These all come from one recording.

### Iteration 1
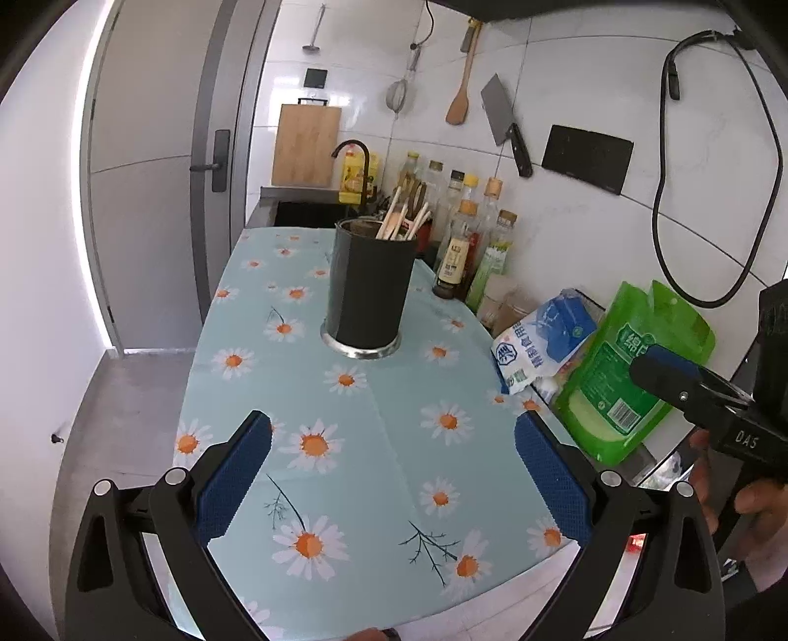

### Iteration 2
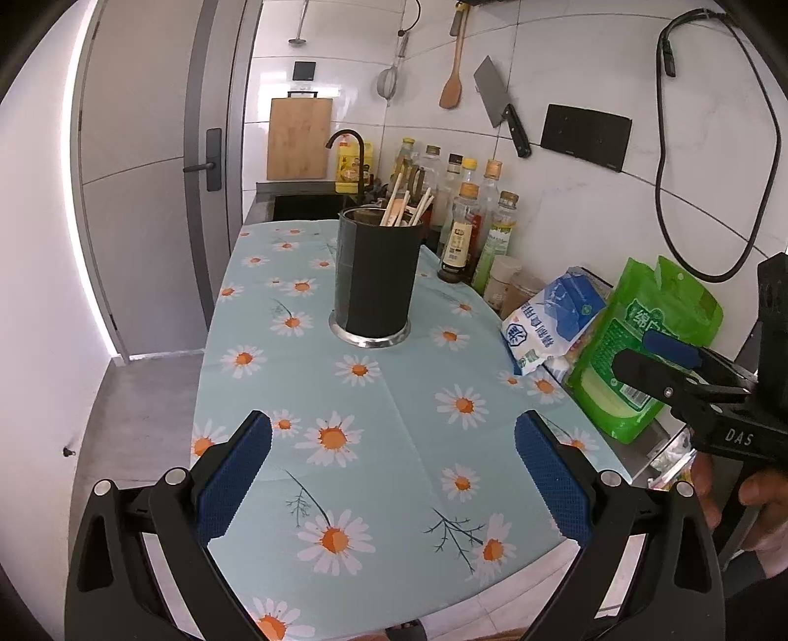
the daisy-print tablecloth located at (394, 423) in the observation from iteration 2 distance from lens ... 31 cm
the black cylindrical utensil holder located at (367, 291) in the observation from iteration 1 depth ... 37 cm
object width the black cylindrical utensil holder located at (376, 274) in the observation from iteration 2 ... 10 cm
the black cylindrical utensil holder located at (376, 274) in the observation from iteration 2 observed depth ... 36 cm
